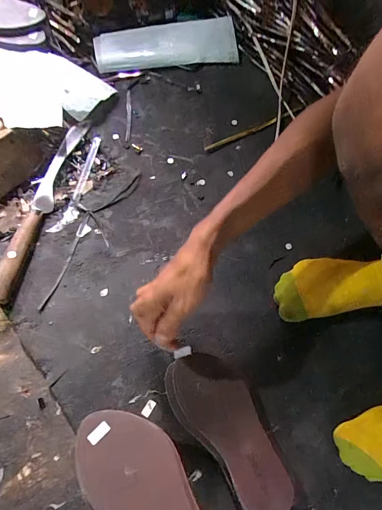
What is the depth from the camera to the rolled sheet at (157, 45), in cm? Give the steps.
Edges: (94, 51), (236, 39)
Physical size across the view: about 31.0 cm
Size in the image = sqrt((236 - 94)^2 + (51 - 39)^2) = 143 px
Focal length: about 310 px
Distance from the camera = focal length * physical size / size in the image = 310 * 31.0 / 143 = 67.2 cm
